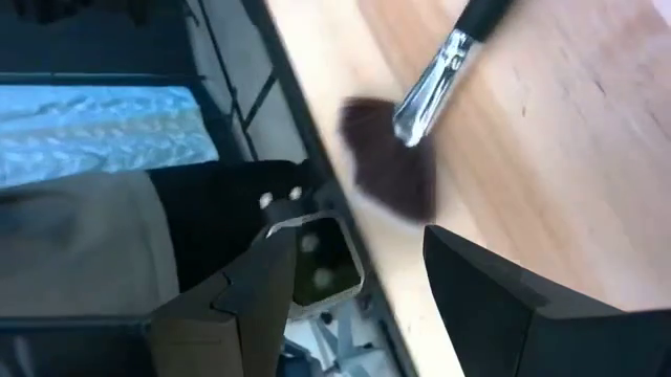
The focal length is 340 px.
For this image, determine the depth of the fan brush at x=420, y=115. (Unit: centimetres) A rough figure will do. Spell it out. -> Thirteen centimetres.
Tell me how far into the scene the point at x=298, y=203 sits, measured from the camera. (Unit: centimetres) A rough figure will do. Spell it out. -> Nineteen centimetres.
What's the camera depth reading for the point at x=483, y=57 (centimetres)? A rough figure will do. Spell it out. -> Twelve centimetres.
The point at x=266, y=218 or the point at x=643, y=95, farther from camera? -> The point at x=266, y=218.
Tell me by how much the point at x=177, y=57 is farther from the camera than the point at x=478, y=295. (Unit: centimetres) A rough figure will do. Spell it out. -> Two hundred forty-six centimetres.
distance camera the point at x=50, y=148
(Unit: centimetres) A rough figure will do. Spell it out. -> One hundred eighty-one centimetres.
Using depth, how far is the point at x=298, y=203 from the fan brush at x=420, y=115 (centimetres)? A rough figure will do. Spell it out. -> Eight centimetres.
